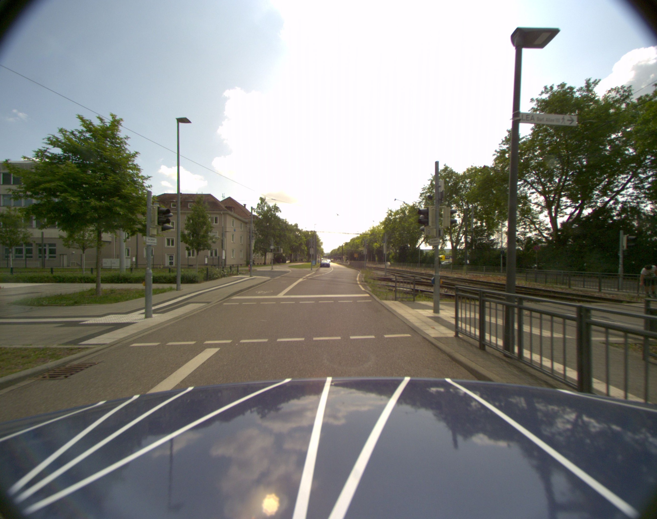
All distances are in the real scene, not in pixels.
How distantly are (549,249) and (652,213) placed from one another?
30.0ft

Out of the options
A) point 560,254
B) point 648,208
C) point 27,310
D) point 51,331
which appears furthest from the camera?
point 560,254

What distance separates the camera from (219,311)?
25.3ft

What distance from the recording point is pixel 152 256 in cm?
4134

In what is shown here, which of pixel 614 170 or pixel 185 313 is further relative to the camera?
pixel 614 170

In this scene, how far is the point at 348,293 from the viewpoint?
8.68m

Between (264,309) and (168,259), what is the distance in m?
42.9

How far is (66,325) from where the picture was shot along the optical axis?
6113 millimetres

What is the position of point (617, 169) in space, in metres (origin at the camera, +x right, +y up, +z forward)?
(24.85, 7.99, 19.92)

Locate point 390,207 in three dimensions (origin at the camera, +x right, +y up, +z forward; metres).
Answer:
(18.15, 16.20, 68.32)

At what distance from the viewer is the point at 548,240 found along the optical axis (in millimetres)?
26230

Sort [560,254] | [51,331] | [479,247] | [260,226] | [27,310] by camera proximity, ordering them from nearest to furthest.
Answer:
[51,331] < [27,310] < [560,254] < [479,247] < [260,226]

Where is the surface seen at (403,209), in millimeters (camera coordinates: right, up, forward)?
(20654, 14568, 64554)

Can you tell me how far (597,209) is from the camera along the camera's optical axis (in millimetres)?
22393

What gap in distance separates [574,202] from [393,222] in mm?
43005

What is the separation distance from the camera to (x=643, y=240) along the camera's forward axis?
723 inches

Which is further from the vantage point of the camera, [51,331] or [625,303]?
[625,303]

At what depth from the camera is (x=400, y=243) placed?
73999 millimetres

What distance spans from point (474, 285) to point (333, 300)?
27.8 ft

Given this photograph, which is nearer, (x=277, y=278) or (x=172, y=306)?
(x=172, y=306)

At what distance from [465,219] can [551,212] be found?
2064 centimetres

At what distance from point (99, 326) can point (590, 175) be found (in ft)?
120

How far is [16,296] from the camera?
1012cm
